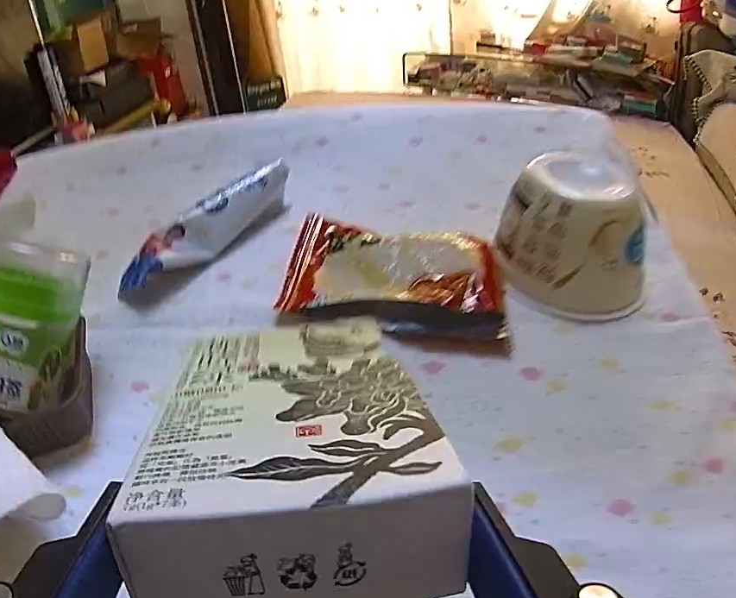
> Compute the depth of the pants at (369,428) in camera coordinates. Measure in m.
can't see any pants
> Who's farther from the camera here, the upturned paper cup or the spot at (553,47)?
spot at (553,47)
> how far is it the blue-white wrapper at (204,229) to the spot at (329,355)
Measure in m.
0.155
> Locate the green jar with one point.
(22,329)
> Give the pixel coordinates of a white cardboard box.
(289,474)
